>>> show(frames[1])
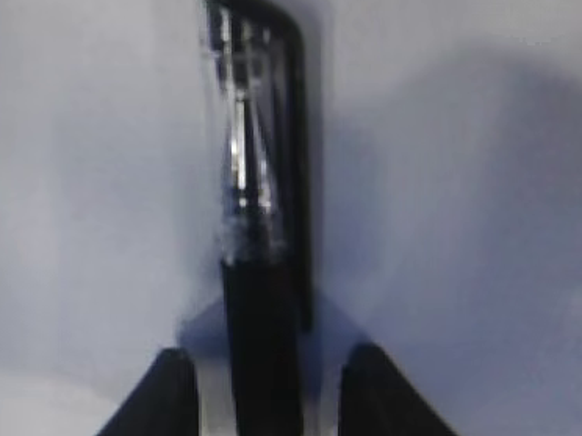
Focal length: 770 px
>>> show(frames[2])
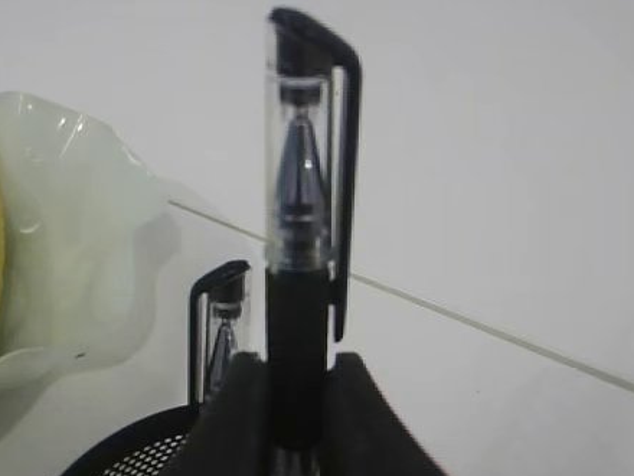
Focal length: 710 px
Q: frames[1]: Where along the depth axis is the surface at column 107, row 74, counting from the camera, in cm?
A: Around 11 cm
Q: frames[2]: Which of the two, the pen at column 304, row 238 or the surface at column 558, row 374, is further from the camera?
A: The surface at column 558, row 374
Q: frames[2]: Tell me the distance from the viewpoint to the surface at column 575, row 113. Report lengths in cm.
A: Around 49 cm
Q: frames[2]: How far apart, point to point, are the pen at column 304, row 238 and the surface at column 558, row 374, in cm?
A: Around 24 cm
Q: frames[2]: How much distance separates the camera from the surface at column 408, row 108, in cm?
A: Around 49 cm
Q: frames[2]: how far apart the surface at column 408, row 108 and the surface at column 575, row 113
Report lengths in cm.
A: Around 11 cm
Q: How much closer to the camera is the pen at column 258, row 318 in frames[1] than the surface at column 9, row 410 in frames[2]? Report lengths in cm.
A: 18 cm
